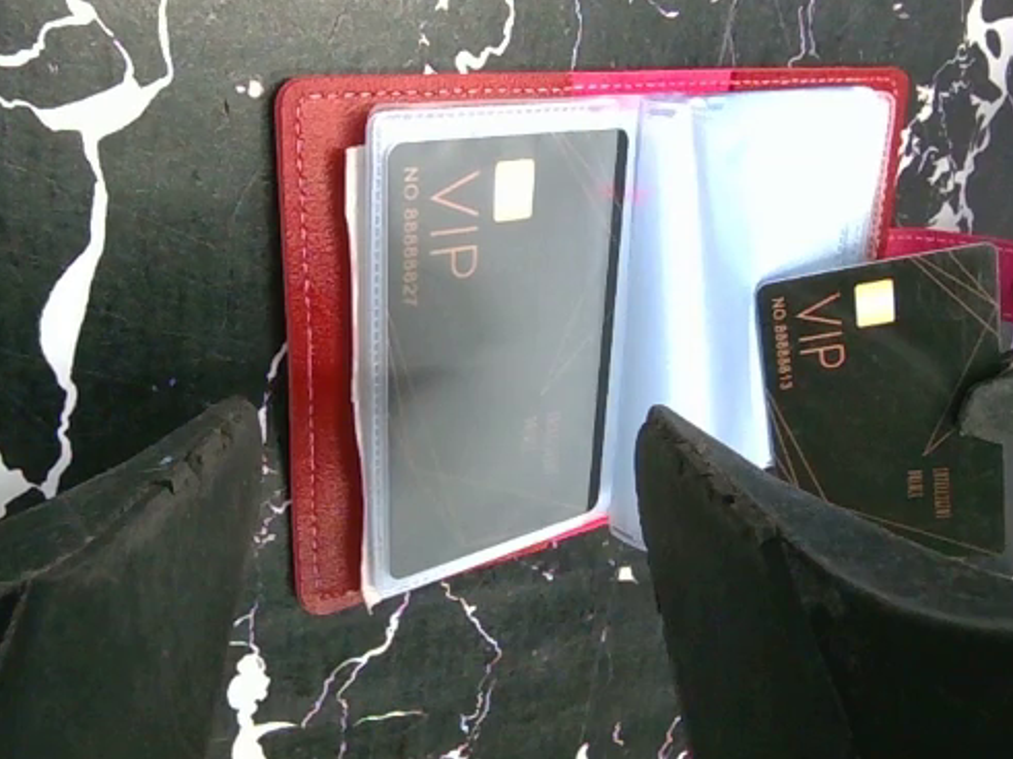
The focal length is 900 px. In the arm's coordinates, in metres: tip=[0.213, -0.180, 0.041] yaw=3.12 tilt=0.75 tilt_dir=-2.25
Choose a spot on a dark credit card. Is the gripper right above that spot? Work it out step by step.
Dark credit card: pixel (877, 331)
Spot straight below the gripper: (401, 387)
Error right in the picture ≈ 0.119 m
Error up in the picture ≈ -0.005 m, after correcting for the viewing angle (in raw pixels, the point is above the landing spot)
Picture right, in the arm's axes = (cos(yaw), sin(yaw)) = (cos(3.12), sin(3.12)) = (-1.000, 0.022)
Picture up, in the arm's axes = (-sin(yaw), cos(yaw)) = (-0.022, -1.000)
Move = error right × picture right + error up × picture up = 0.119 × (-1.000, 0.022) + (-0.005) × (-0.022, -1.000) = (-0.119, 0.008) m
Goal = tip + move = (0.213, -0.180) + (-0.119, 0.008) = (0.094, -0.172) m
Length of the move = √((-0.119)² + 0.008²) = 0.119 m
Lined up (within 0.02 m)? 0.119 ≥ 0.02, so no
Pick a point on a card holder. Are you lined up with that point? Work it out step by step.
Card holder: pixel (324, 108)
Spot straight below the gripper: (401, 387)
Error right in the picture ≈ -0.010 m
Error up in the picture ≈ 0.050 m
Picture right, in the arm's axes = (cos(yaw), sin(yaw)) = (cos(3.12), sin(3.12)) = (-1.000, 0.022)
Picture up, in the arm's axes = (-sin(yaw), cos(yaw)) = (-0.022, -1.000)
Move = error right × picture right + error up × picture up = -0.010 × (-1.000, 0.022) + 0.050 × (-0.022, -1.000) = (0.009, -0.050) m
Goal = tip + move = (0.213, -0.180) + (0.009, -0.050) = (0.222, -0.230) m
Length of the move = √(0.009² + (-0.050)²) = 0.051 m
Lined up (within 0.02 m)? 0.051 ≥ 0.02, so no
